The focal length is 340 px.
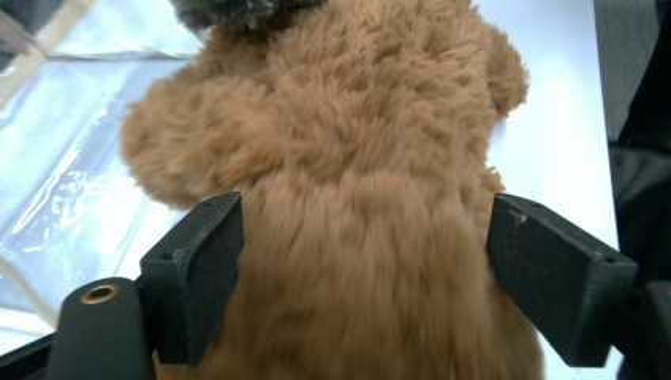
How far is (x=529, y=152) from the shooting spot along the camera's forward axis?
0.712ft

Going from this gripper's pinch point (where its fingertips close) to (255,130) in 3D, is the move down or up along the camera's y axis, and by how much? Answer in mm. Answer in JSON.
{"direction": "up", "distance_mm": 31}

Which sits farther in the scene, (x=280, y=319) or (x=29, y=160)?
(x=29, y=160)

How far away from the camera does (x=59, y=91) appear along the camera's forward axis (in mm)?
324

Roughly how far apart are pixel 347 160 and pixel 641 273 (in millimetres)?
249

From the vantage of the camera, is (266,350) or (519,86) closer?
(266,350)

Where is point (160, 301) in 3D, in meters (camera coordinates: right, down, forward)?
(-0.033, 0.021, 0.065)

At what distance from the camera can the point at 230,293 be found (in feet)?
0.29

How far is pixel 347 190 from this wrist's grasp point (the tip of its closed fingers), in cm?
1.0

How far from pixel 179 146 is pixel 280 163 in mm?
57

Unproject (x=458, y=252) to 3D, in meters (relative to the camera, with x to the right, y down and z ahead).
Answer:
(0.034, 0.017, 0.095)

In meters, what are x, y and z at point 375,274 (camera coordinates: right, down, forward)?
(0.011, 0.023, 0.093)

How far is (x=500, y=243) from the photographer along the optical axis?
94 mm

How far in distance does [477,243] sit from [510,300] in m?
0.02

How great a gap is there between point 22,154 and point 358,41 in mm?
311

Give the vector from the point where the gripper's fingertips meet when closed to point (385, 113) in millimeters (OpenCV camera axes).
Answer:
(10, -38, 22)

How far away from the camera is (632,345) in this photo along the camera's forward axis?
0.203 ft

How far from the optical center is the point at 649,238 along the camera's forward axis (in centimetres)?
24.8

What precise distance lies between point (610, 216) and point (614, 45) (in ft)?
4.00

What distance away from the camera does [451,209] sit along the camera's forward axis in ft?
0.34

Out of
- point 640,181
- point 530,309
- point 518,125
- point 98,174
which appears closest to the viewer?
point 530,309

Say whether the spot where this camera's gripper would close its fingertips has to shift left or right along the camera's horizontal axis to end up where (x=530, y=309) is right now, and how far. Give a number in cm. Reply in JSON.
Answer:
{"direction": "right", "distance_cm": 3.8}

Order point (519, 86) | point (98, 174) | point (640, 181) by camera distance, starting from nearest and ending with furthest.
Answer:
point (519, 86), point (98, 174), point (640, 181)

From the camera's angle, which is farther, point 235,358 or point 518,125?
point 518,125

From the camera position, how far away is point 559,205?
0.20 meters

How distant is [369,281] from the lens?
0.302ft

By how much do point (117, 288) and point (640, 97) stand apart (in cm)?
54.8
